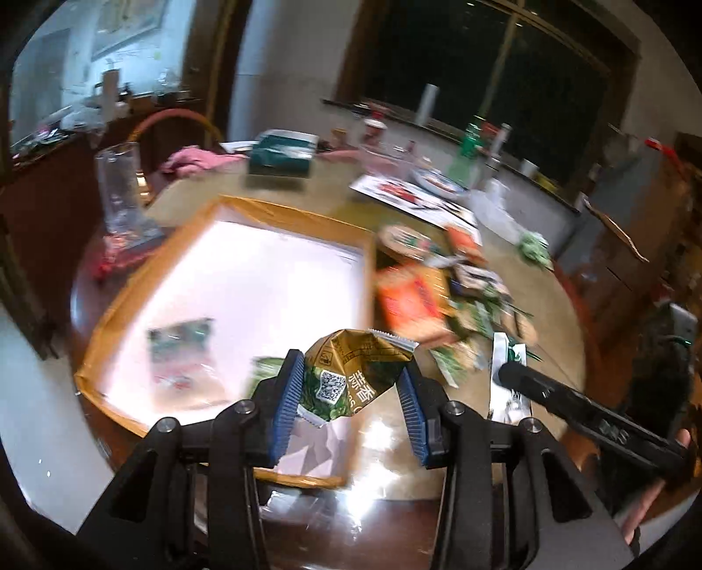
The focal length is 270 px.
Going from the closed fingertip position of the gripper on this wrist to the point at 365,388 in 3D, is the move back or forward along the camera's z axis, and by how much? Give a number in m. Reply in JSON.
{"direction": "back", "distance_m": 0.021}

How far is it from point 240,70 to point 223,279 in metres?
1.944

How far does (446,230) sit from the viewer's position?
0.530 metres

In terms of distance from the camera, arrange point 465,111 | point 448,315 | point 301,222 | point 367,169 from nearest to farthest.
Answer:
point 448,315 → point 301,222 → point 367,169 → point 465,111

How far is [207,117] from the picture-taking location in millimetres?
1269

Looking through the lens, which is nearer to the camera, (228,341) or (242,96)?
(228,341)

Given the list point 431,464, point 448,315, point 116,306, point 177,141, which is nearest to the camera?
point 431,464

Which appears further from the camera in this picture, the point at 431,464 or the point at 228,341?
the point at 228,341

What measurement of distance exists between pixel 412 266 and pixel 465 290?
0.349 feet

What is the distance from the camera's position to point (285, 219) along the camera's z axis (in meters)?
0.360

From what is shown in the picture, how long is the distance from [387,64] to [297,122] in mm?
732

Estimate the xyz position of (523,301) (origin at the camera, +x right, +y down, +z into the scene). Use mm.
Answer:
(364, 24, 479)

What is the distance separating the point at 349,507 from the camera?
0.177m

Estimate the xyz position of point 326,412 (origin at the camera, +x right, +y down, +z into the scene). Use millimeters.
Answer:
(-9, 51, 104)

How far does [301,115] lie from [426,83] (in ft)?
2.783

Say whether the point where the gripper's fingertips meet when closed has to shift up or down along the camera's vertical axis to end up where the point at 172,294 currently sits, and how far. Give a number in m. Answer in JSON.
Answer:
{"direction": "up", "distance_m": 0.030}

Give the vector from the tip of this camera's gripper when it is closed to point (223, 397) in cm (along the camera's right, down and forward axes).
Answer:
(-10.1, 5.2, 5.8)

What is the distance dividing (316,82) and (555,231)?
6.309 ft

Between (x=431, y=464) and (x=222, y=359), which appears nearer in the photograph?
(x=431, y=464)

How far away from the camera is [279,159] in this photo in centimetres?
49.8

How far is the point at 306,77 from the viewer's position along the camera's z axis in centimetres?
135.4

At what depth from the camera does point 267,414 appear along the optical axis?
0.074 m

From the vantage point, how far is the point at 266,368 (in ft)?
0.660

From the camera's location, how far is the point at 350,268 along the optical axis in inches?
13.99

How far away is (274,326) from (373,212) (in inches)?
13.62

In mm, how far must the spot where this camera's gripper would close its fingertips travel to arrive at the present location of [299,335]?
140

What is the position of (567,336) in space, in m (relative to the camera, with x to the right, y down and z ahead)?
(0.470, 0.102, 0.434)
